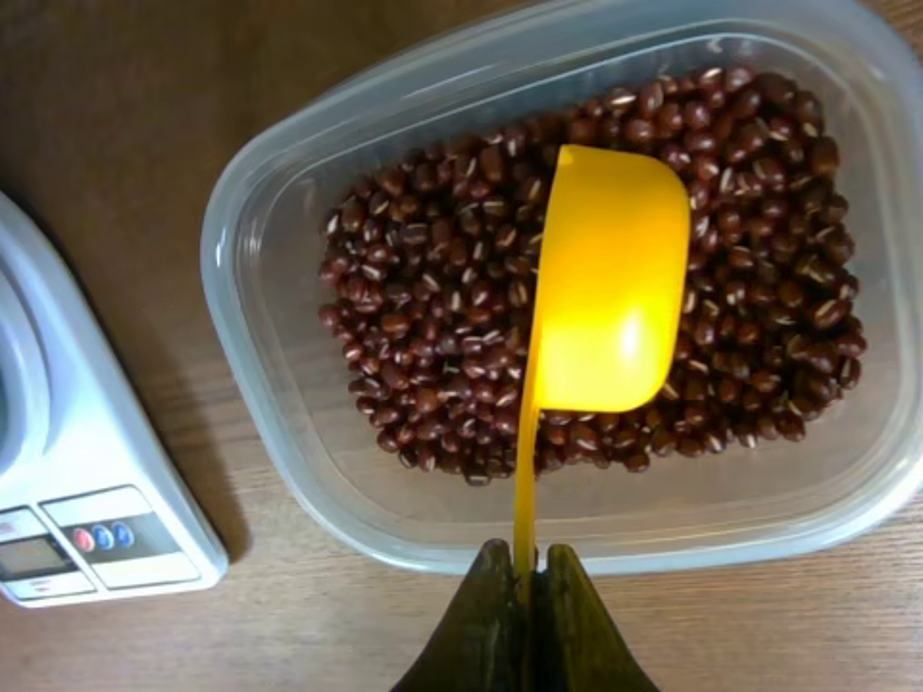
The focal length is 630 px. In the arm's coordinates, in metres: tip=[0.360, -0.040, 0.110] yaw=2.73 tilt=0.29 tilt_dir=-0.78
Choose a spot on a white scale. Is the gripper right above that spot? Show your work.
White scale: at (87, 529)
Spot straight below the gripper: (636, 340)
Gap right in the image ≈ -0.241 m
Gap up in the image ≈ -0.107 m
Image right, in the arm's axes = (cos(yaw), sin(yaw)) = (cos(2.73), sin(2.73)) = (-0.916, 0.400)
Image up, in the arm's axes = (-sin(yaw), cos(yaw)) = (-0.400, -0.916)
Move = gap right × image right + gap up × image up = -0.241 × (-0.916, 0.400) + (-0.107) × (-0.400, -0.916) = (0.264, 0.002) m
New position = tip + move = (0.360, -0.040) + (0.264, 0.002) = (0.624, -0.038) m
Length of the move = √(0.264² + 0.002²) = 0.264 m
Lined up (within 0.02 m)? 0.264 ≥ 0.02, so no
